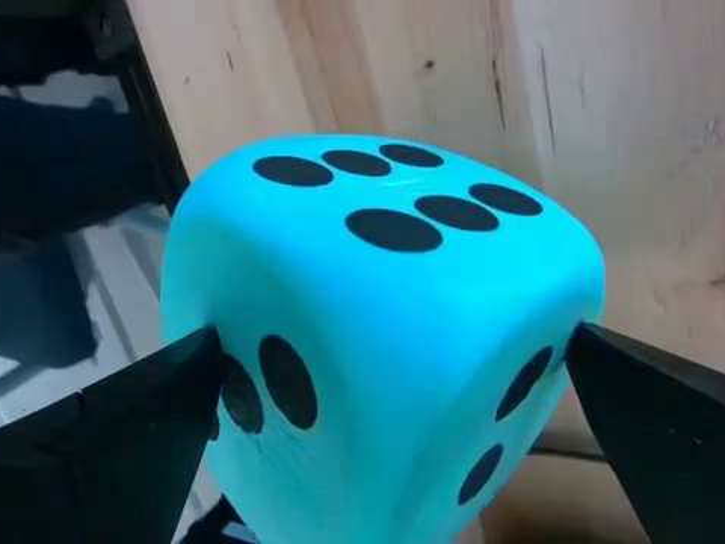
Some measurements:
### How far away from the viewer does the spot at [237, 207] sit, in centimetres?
I'd estimate 8.9 centimetres.

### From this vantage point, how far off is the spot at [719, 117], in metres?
Roughly 0.109 metres from the viewpoint.

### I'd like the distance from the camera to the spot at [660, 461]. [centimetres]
That's 8.5 centimetres.

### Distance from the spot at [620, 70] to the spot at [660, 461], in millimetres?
86 millimetres or so.

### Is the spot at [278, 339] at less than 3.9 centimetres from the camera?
No

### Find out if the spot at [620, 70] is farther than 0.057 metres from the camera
Yes

